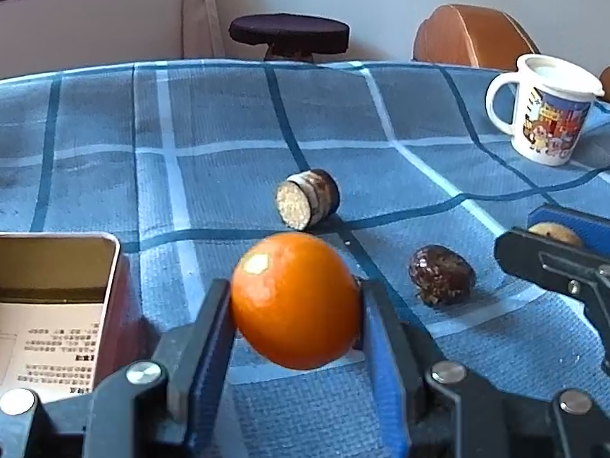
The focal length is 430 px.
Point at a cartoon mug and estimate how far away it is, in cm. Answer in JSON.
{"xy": [556, 92], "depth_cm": 35.9}
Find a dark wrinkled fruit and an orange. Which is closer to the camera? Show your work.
Dark wrinkled fruit: at (443, 277), depth ≈ 21.8 cm
Orange: at (294, 296), depth ≈ 10.2 cm
Comparison: 10.2 < 21.8
Closer: orange
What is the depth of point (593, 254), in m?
0.120
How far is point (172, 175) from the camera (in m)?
0.308
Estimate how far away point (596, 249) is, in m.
0.143
